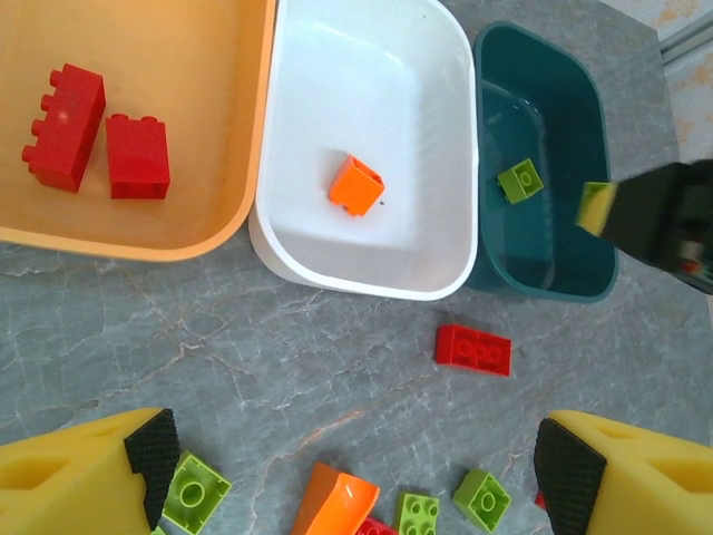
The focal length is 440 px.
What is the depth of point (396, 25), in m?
0.356
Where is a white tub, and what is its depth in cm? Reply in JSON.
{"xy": [372, 78], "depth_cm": 38.2}
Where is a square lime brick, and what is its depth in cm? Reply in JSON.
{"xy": [481, 498], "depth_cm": 33.1}
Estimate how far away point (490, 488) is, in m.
0.346
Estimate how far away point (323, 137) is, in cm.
34.9
